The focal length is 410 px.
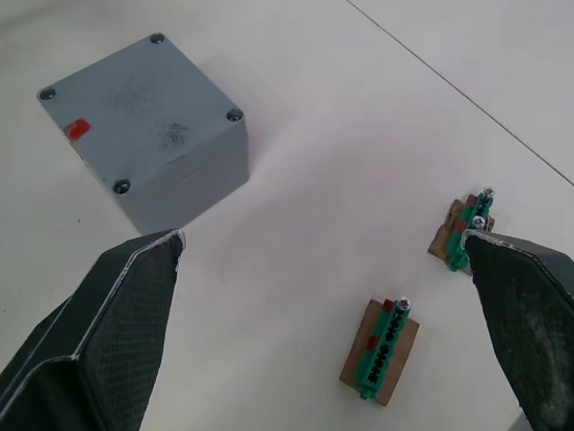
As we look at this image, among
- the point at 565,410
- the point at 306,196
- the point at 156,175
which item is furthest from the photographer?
the point at 306,196

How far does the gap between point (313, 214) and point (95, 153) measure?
0.379 feet

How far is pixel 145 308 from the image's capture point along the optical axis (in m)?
0.08

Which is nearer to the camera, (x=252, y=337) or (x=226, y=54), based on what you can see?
(x=252, y=337)

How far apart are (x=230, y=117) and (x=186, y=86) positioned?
0.03 metres

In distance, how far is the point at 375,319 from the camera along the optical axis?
0.20 meters

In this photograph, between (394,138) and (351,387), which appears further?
(394,138)

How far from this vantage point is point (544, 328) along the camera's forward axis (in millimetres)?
68

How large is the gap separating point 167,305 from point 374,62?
0.825ft

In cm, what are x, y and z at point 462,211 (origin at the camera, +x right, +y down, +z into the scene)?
(9.9, -0.2, 22.6)

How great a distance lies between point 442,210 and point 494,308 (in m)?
0.15

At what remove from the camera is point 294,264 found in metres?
0.22

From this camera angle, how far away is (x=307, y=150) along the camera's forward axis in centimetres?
25.0

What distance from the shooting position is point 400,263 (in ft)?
0.71

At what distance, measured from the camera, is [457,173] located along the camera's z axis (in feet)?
0.80

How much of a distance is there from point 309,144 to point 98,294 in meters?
0.20

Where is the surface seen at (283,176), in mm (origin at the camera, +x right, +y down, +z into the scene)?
(-2, -23, 242)

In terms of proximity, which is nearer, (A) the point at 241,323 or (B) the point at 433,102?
(A) the point at 241,323

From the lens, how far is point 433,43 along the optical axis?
0.986 ft

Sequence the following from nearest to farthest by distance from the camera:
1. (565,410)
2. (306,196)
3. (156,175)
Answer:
(565,410) → (156,175) → (306,196)

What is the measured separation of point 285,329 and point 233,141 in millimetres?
97

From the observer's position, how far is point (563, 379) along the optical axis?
0.06m

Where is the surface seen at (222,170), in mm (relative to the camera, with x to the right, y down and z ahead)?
(-33, -23, 209)
